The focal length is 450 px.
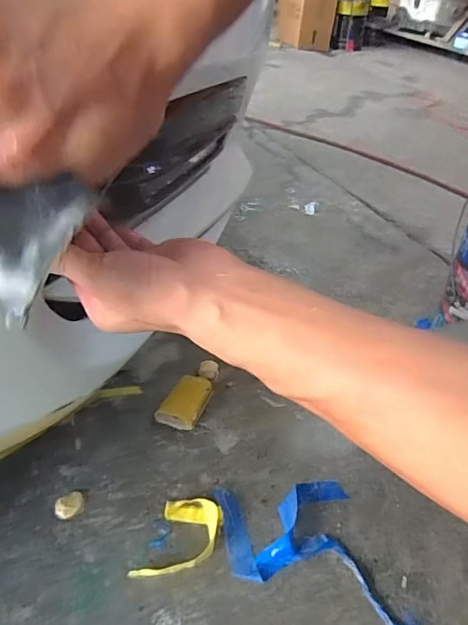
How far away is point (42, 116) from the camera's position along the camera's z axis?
205mm

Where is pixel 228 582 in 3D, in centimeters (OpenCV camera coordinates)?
(-0.4, 28.6, 47.9)

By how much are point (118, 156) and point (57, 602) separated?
1.461 feet

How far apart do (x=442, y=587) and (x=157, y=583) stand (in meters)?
0.307

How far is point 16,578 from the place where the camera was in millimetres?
482

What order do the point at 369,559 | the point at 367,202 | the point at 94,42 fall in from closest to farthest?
the point at 94,42
the point at 369,559
the point at 367,202

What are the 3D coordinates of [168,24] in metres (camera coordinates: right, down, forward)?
(-0.030, -0.134, 0.214)

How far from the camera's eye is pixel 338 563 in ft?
1.619

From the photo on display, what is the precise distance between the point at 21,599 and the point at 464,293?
2.055ft

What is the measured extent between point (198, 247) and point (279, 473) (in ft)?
1.317

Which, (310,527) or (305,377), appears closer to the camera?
(305,377)

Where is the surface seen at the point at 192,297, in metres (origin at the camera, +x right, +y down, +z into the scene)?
(-0.022, -0.008, 0.245)

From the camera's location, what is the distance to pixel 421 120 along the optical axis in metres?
2.055

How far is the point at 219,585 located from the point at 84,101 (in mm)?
469

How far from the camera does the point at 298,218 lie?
44.51 inches

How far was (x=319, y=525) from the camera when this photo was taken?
1.737 feet

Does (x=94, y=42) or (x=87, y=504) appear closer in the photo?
(x=94, y=42)

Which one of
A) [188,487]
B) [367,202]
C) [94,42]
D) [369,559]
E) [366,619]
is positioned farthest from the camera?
[367,202]

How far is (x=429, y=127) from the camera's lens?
199.4cm

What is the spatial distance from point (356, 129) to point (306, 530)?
5.807 ft

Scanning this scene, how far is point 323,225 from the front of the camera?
1116 millimetres

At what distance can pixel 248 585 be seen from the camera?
0.477 metres

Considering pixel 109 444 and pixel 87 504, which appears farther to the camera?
pixel 109 444
